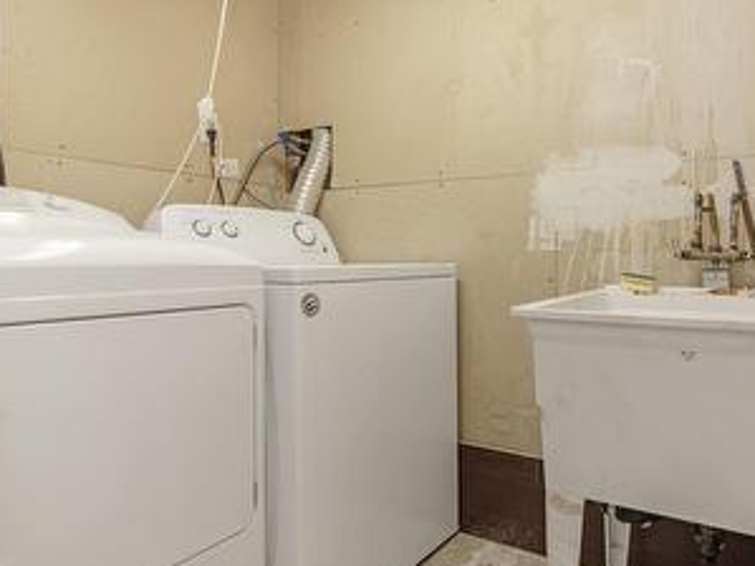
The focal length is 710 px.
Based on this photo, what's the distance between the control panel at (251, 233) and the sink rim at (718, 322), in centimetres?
~129.5 cm
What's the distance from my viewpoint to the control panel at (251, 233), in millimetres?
1928 mm from the camera.
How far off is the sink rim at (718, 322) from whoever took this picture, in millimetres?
Roughly 1142 mm.
